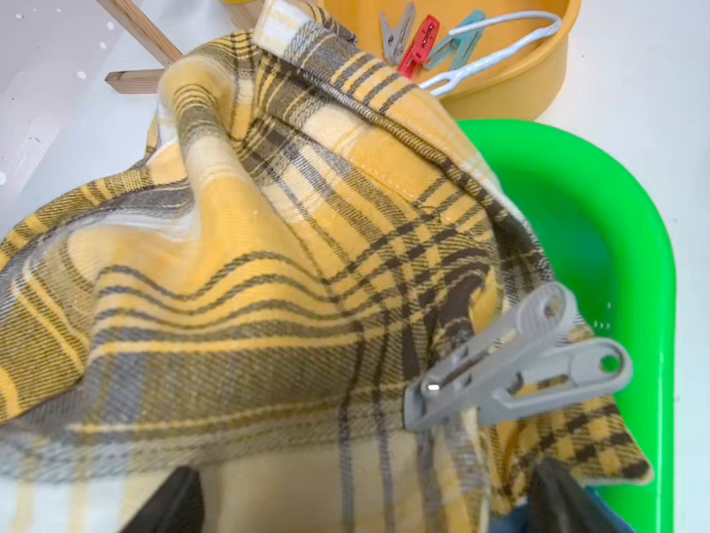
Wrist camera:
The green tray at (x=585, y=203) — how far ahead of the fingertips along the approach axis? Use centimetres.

For the fingertips to be even with the green tray at (x=585, y=203), the arm must advance 9.9 cm.

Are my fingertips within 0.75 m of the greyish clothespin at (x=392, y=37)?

yes

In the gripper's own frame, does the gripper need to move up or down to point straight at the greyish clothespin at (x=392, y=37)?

To aim directly at the greyish clothespin at (x=392, y=37), the end effector must shift, in its own frame, up.

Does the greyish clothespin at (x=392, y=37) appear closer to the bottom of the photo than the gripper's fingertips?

No.

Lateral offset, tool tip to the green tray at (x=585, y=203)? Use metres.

For the fingers to line up with the green tray at (x=585, y=203), the hand should shift 0.088 m right.

